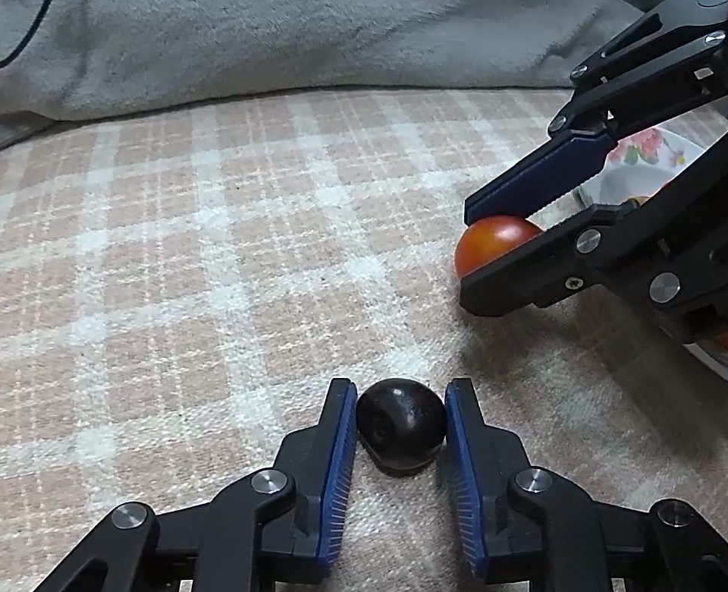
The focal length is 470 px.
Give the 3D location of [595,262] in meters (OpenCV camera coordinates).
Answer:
(0.055, -0.007, 0.101)

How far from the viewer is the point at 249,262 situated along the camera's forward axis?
0.157 metres

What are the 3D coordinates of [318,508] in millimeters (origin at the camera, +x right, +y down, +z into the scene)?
(-9, 37, 76)

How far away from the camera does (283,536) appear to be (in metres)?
0.071

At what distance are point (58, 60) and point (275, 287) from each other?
158 mm

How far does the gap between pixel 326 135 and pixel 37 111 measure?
0.146 meters

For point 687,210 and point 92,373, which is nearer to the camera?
point 687,210

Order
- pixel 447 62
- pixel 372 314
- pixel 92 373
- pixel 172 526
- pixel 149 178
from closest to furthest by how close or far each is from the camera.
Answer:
pixel 172 526 < pixel 92 373 < pixel 372 314 < pixel 149 178 < pixel 447 62

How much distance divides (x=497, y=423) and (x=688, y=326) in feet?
0.223

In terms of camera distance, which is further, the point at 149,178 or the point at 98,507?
the point at 149,178

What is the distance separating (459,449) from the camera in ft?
0.306

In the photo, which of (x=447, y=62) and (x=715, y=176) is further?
(x=447, y=62)

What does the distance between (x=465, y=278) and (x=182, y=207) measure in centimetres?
10.9

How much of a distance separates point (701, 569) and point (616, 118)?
0.135m

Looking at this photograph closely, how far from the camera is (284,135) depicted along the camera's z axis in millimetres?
205

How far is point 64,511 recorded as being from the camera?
0.096 metres

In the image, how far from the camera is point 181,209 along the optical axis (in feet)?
0.549

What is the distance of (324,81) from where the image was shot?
23.1cm

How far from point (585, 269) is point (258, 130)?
0.524 ft

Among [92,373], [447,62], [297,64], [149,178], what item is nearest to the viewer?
[92,373]

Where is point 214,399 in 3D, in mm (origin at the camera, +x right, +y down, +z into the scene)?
(-42, 29, 126)

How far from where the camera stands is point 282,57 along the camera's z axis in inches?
8.18

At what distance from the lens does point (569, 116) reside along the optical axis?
13.7 cm
